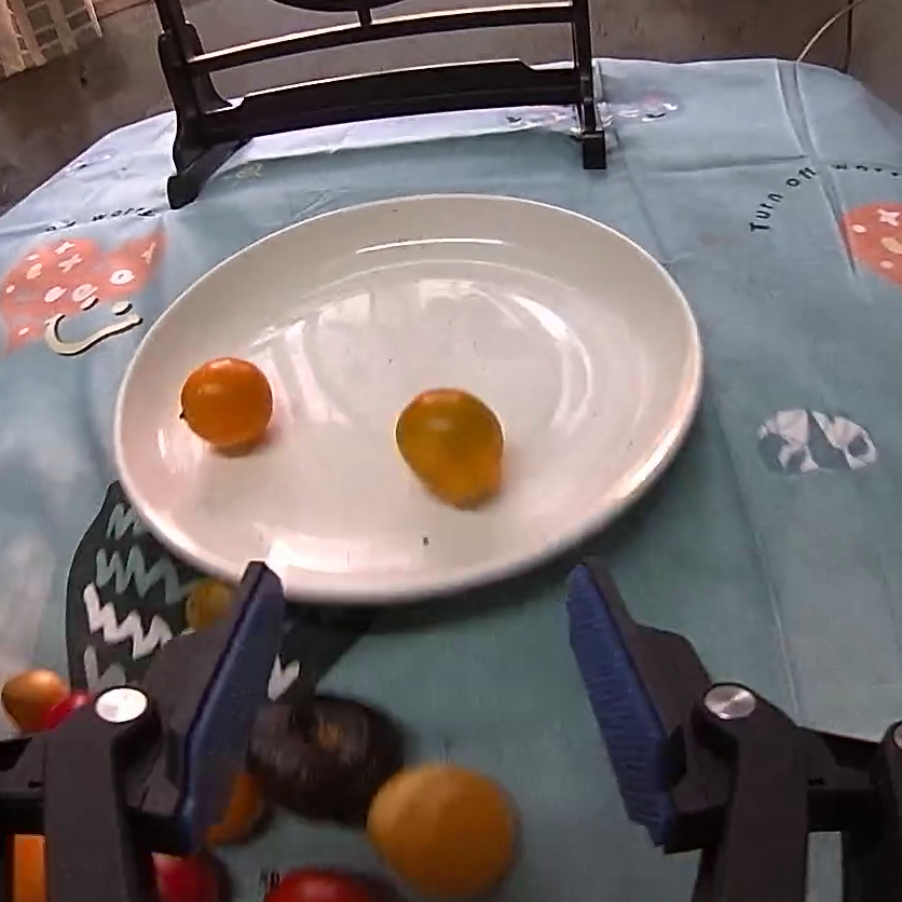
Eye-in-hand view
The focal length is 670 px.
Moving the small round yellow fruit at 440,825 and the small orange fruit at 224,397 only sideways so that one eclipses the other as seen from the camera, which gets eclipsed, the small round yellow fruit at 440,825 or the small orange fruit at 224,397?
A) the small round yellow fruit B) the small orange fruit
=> B
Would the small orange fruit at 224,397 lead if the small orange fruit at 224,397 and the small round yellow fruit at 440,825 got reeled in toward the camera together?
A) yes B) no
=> B
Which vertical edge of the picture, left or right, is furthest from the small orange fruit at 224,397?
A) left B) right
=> B
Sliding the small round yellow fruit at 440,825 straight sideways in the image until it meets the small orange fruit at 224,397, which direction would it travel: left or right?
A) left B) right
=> A
